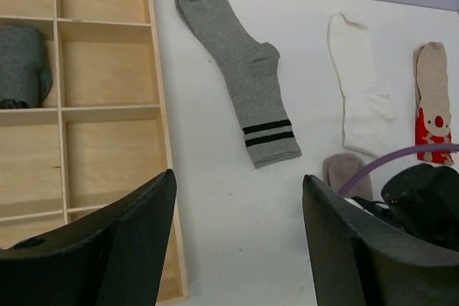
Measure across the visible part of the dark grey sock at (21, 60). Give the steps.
True span ≈ 9.3 cm
Endpoints: (20, 25), (24, 107)
Apparent span = √((24 - 20)² + (107 - 25)²) = 82 px
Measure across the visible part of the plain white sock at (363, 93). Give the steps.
True span ≈ 24.6 cm
Endpoints: (353, 22), (372, 157)
Apparent span = √((372 - 353)² + (157 - 22)²) = 136 px
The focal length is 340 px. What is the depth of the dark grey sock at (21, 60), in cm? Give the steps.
Depth = focal length · true span / apparent span = 340 · 9.3 / 82 = 38.6 cm
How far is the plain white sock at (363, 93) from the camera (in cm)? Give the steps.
Depth = focal length · true span / apparent span = 340 · 24.6 / 136 = 61.5 cm
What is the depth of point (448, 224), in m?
0.302
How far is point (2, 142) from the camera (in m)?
0.377
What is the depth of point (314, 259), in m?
0.125
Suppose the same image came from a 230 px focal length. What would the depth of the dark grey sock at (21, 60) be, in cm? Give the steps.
Depth = focal length · true span / apparent span = 230 · 9.3 / 82 = 26.1 cm
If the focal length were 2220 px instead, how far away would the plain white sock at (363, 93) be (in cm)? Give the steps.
Depth = focal length · true span / apparent span = 2220 · 24.6 / 136 = 401.6 cm
